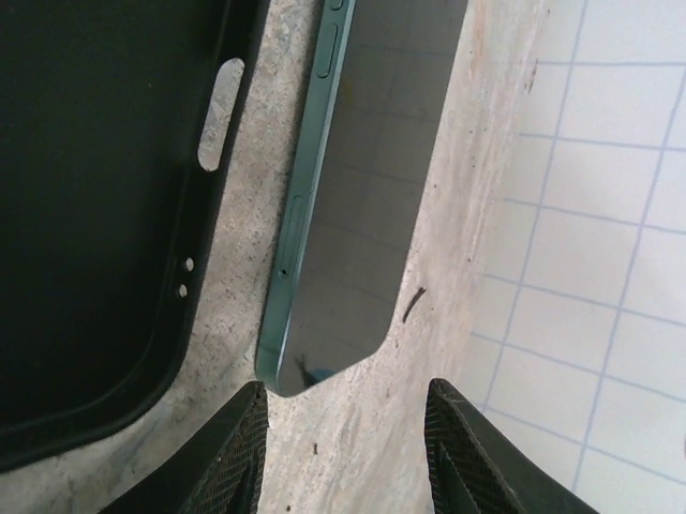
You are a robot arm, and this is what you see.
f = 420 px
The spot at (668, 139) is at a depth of 36 cm.
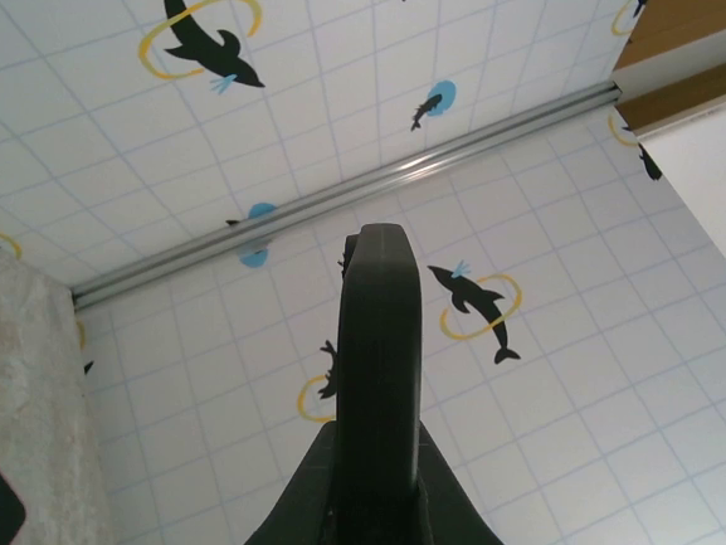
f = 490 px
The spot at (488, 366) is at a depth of 71 cm.
